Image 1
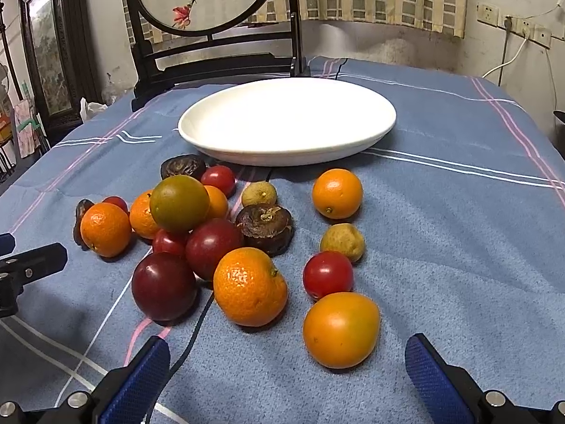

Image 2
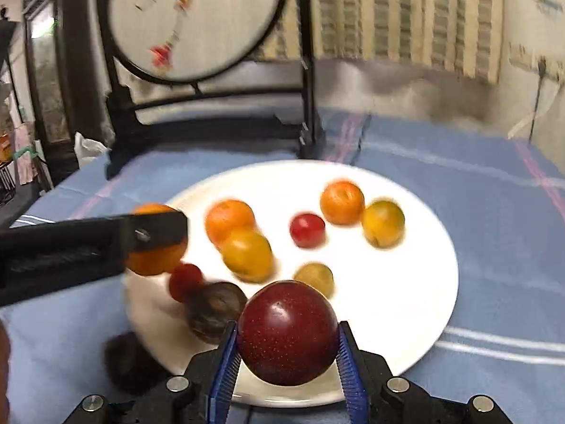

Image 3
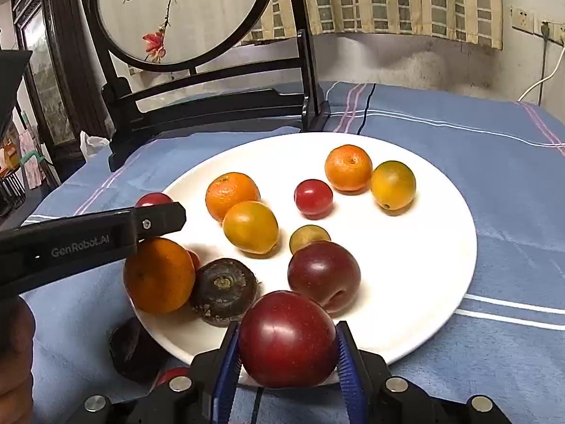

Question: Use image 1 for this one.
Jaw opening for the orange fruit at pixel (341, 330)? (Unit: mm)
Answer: 37 mm.

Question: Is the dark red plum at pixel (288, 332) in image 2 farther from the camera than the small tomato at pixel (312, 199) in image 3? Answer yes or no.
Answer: No.

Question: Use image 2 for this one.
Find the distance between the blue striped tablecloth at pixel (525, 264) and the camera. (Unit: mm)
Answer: 221 mm.

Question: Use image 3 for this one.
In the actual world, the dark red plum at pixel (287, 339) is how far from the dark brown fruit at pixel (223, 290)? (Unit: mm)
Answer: 84 mm.

